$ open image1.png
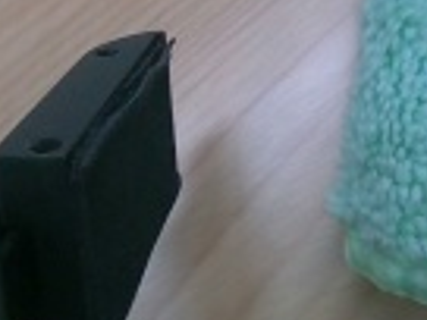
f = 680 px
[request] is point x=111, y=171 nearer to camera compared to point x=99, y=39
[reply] yes
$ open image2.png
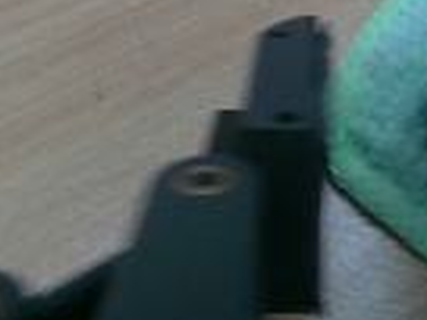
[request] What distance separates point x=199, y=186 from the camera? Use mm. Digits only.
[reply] 75
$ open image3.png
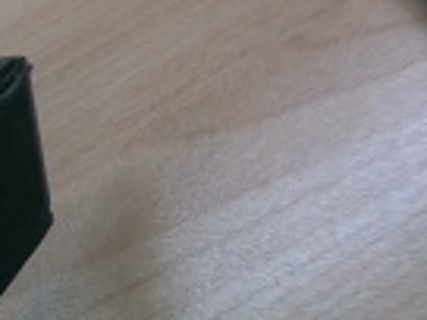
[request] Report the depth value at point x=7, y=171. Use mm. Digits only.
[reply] 74
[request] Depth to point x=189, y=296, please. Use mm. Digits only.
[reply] 110
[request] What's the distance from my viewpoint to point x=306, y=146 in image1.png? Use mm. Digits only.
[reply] 120
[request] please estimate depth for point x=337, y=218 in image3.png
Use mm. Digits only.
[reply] 109
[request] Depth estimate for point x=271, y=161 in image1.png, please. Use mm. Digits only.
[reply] 120
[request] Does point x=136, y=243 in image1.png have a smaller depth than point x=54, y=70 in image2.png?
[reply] yes
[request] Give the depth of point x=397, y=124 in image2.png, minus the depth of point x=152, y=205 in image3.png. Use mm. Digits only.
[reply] -21
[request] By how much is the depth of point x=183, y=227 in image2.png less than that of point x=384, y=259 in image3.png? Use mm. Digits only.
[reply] 37
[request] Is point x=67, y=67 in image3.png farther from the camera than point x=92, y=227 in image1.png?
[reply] yes
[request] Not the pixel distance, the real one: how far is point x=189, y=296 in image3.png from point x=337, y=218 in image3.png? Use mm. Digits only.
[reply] 26
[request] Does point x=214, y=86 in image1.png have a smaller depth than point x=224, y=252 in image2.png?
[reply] no
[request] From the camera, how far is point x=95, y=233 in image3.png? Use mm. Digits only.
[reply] 116
